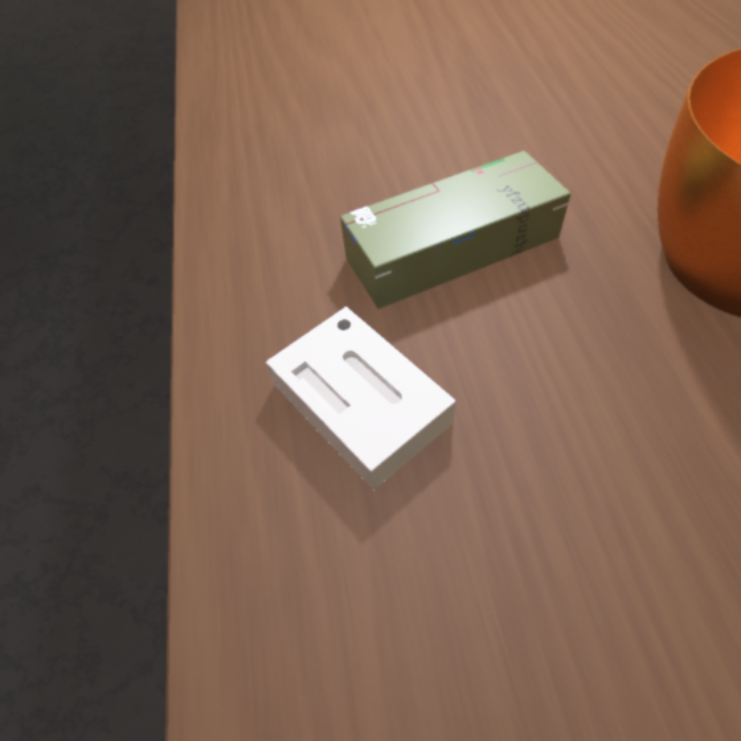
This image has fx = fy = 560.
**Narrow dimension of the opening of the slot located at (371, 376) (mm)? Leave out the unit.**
10

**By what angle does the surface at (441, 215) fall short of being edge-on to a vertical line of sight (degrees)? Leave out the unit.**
90

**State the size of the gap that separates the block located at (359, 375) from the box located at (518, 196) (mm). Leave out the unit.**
27

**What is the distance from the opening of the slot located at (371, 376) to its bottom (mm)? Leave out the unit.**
8

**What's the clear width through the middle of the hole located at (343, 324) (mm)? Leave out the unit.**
10

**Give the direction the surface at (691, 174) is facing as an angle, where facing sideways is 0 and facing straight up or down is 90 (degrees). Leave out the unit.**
2

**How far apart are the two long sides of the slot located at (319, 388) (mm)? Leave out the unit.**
12

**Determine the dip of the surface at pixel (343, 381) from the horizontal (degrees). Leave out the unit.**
0

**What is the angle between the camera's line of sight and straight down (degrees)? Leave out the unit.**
35

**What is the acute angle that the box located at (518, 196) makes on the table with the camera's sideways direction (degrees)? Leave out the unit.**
25

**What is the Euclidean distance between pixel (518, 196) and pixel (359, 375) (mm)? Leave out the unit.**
179

